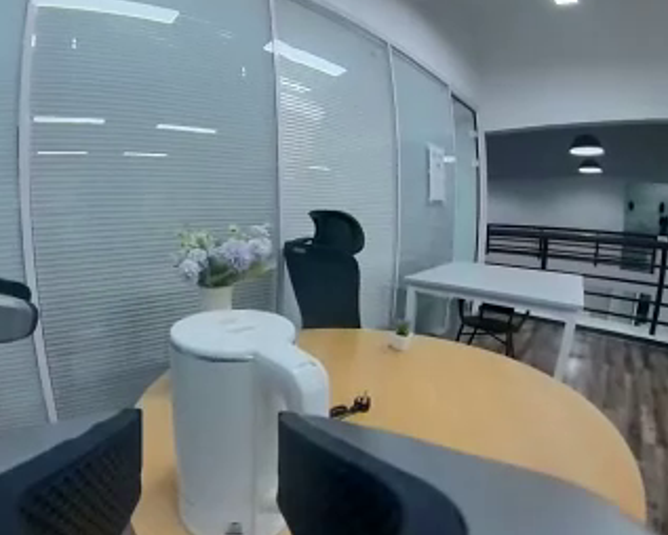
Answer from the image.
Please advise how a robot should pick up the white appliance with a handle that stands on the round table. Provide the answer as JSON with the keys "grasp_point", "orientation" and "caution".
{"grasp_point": "the handle on its side", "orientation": "keep it upright throughout the lift", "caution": "move slowly, as it may contain hot liquid"}
Let me know the depth of the kettle at (x=237, y=432). Answer in centimeters. Answer in JSON.
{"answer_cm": 26.4}
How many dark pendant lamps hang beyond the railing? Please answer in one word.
Two
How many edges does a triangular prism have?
Nine edges
Which is closer to where the photo was taken from, the spot at (x=104, y=121) or the spot at (x=418, y=106)? Answer in JSON.
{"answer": "spot at (x=104, y=121)"}
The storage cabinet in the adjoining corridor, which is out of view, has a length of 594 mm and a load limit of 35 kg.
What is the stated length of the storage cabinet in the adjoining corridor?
594 mm
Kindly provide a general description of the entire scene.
The photo shows an indoor office area with a round, wood-coloured table in the foreground, bearing a white kettle, a small potted plant and a black plug. Behind it are a vase of pale purple flowers, a black office chair and glass partitions with horizontal stripes. To the right, a white table stands on a wood-patterned floor near a dark railing.
Let me know the depth of the spot at (x=338, y=268). Answer in centimeters. Answer in JSON.
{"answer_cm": 119.6}
